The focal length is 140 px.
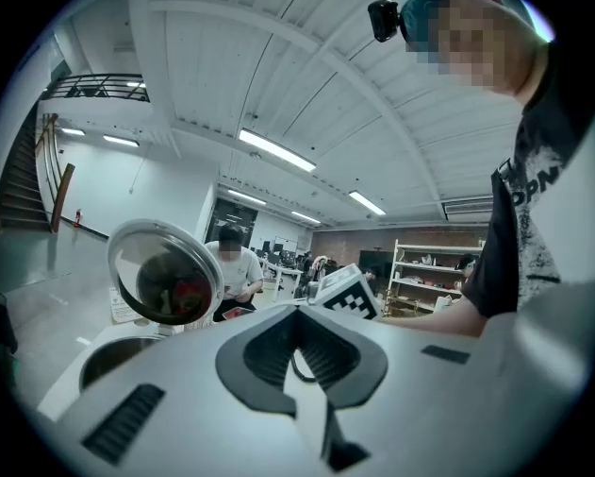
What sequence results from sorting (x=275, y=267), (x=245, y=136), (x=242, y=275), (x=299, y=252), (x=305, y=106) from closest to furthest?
1. (x=242, y=275)
2. (x=305, y=106)
3. (x=245, y=136)
4. (x=275, y=267)
5. (x=299, y=252)

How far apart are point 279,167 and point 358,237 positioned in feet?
11.938

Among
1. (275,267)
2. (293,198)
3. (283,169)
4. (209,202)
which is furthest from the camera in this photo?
(293,198)

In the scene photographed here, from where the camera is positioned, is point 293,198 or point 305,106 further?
point 293,198

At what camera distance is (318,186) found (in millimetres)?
3103

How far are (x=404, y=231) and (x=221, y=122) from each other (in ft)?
16.565

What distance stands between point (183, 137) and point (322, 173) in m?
3.131

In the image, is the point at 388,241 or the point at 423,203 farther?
the point at 388,241

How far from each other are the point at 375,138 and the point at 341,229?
3.812m

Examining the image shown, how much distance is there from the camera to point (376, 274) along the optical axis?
366.3cm

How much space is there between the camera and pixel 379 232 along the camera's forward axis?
4254 mm

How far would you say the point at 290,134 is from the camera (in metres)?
1.938

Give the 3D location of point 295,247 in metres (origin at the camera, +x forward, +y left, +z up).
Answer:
(5.103, 0.068, -0.307)

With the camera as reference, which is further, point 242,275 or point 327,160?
point 327,160

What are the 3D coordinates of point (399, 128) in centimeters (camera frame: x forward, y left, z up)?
(115.2, -114.6, 122.9)

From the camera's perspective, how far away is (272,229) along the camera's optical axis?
4.696 metres

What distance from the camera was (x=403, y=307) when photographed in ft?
9.346

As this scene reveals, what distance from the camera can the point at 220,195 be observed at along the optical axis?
440.1cm

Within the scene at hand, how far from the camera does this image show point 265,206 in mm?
4590

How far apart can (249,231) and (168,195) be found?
2690 millimetres

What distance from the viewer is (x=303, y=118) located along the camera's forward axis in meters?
1.600

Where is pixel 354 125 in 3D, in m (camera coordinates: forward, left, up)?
(1.514, -0.751, 1.502)

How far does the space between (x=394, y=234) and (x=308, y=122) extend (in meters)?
3.836
